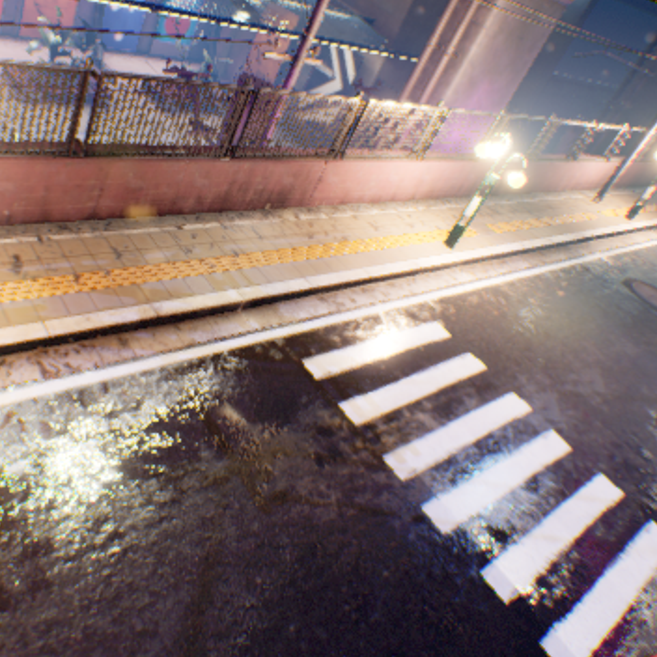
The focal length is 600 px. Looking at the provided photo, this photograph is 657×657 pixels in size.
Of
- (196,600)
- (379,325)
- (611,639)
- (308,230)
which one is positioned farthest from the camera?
(308,230)

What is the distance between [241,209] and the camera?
389 inches

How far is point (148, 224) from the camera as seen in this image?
845cm

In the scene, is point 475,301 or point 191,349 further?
point 475,301

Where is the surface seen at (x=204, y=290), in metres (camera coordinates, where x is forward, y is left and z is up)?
(7.94, 1.70, 0.54)

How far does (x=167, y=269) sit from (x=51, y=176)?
6.41 feet

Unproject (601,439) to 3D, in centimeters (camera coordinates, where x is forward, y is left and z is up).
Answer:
(988, -388, -150)

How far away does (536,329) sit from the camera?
38.6ft

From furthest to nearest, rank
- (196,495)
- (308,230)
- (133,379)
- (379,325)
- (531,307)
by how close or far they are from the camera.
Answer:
1. (531,307)
2. (308,230)
3. (379,325)
4. (133,379)
5. (196,495)

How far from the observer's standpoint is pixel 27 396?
18.9 ft

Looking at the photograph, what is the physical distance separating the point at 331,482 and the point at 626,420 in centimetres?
592

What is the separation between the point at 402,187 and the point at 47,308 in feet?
27.7

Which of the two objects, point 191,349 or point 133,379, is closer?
point 133,379

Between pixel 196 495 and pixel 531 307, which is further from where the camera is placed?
pixel 531 307

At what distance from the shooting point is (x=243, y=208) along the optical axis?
9880 mm

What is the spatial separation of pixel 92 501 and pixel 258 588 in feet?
5.39

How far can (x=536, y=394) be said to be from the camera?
32.9 feet

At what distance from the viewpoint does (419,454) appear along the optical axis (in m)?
7.82

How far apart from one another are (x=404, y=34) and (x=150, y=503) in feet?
85.3

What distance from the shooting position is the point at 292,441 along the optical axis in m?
7.01

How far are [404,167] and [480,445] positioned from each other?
6.12m

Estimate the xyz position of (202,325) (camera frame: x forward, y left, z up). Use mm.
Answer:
(7705, 1666, 61)

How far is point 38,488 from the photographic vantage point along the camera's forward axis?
521cm
